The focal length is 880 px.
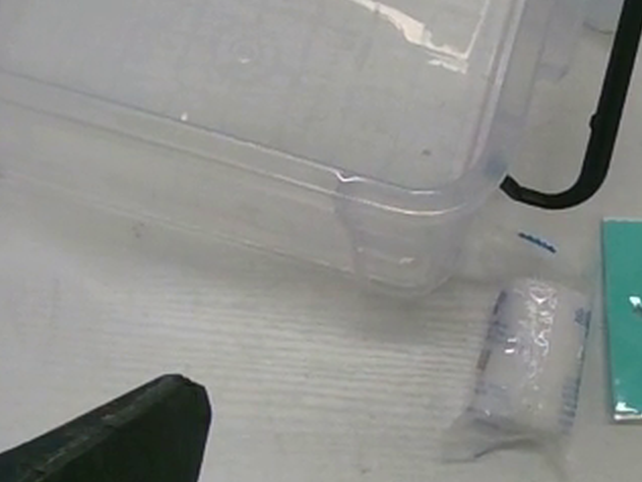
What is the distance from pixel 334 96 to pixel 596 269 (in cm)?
12.4

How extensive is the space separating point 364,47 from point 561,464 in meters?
0.182

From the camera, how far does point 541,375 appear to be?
294 millimetres

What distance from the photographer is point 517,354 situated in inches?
11.75

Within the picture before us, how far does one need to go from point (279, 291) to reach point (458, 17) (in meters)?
0.134

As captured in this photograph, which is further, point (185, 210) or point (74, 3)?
point (74, 3)

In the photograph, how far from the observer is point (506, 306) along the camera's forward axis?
30.8 centimetres

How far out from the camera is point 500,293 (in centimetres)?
31.5

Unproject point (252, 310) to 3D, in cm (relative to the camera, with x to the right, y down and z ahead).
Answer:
(-2.4, 2.6, 33.7)

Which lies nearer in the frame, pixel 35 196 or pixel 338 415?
pixel 338 415

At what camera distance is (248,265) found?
342 mm

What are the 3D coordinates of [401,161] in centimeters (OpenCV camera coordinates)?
(3.3, -3.1, 34.8)

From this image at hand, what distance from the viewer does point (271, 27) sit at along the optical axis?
1.202 feet

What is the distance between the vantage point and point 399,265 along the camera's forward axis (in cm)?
31.1

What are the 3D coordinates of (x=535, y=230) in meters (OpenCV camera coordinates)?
(0.084, -0.004, 0.337)

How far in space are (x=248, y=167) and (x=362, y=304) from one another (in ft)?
0.370

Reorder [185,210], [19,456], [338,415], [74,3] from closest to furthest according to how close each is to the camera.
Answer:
[19,456] < [338,415] < [185,210] < [74,3]

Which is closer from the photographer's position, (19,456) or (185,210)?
(19,456)

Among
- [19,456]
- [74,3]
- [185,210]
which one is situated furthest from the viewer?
[74,3]

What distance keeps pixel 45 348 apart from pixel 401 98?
0.163 metres

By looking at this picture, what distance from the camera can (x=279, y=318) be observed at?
0.336 metres

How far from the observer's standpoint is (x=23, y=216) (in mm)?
352

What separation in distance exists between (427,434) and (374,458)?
0.021m
